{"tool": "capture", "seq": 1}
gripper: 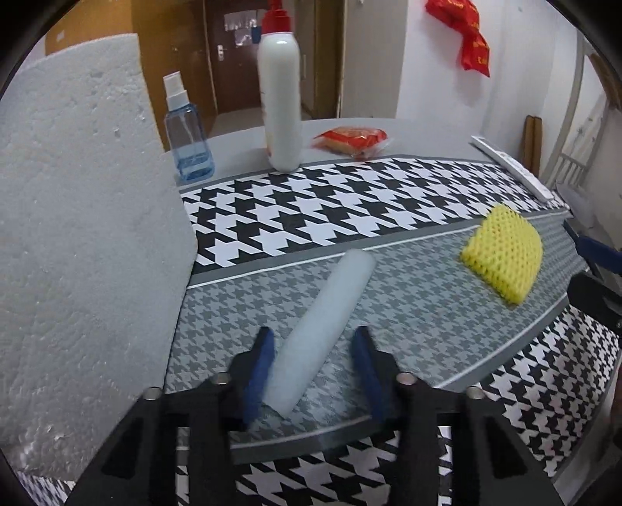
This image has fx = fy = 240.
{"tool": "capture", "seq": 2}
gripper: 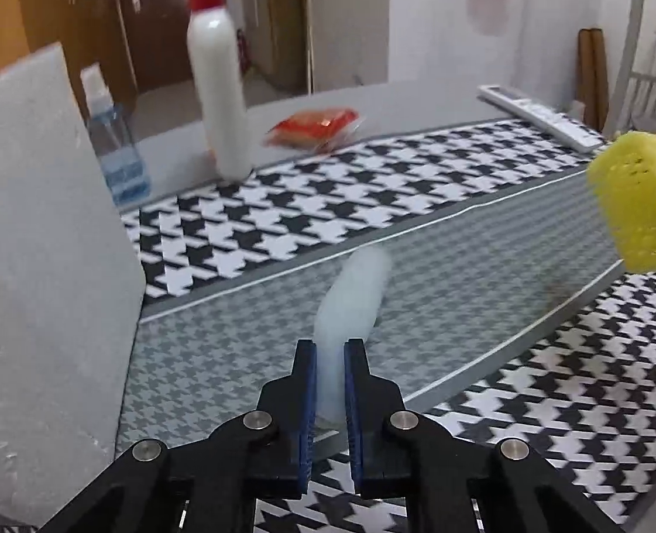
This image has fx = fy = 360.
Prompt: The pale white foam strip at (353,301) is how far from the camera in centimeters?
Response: around 14.9 cm

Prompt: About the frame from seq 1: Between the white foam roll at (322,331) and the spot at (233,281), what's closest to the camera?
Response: the white foam roll at (322,331)

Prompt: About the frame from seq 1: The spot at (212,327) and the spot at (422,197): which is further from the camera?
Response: the spot at (422,197)

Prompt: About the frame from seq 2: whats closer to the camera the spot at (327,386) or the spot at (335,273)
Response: the spot at (327,386)

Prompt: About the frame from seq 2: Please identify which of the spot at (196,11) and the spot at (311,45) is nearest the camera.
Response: the spot at (196,11)

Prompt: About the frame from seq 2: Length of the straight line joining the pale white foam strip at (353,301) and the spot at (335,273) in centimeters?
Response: around 7.3 cm

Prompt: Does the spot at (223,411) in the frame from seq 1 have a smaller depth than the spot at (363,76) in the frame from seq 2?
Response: yes

